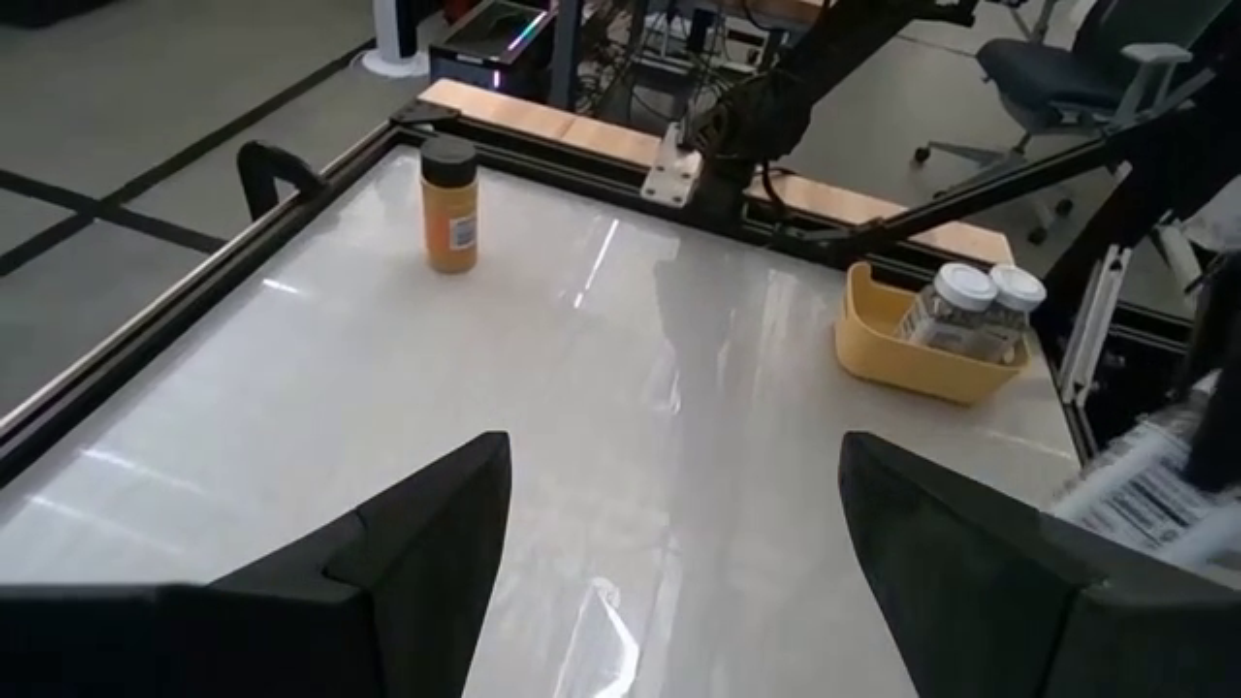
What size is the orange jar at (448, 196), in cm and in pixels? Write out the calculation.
Physical span ~ 11.7 cm
Opposite edges: (448, 136), (448, 272)
Apparent span = 272 - 136 = 136 px
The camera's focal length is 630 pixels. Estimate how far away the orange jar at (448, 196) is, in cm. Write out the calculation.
Depth = focal length * physical span / apparent span = 630 * 11.7 / 136 = 54.2 cm
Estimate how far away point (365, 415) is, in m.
0.45
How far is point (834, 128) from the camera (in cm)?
289.5
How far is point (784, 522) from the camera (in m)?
0.45
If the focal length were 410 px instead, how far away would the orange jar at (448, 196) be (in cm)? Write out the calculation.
Depth = focal length * physical span / apparent span = 410 * 11.7 / 136 = 35.3 cm
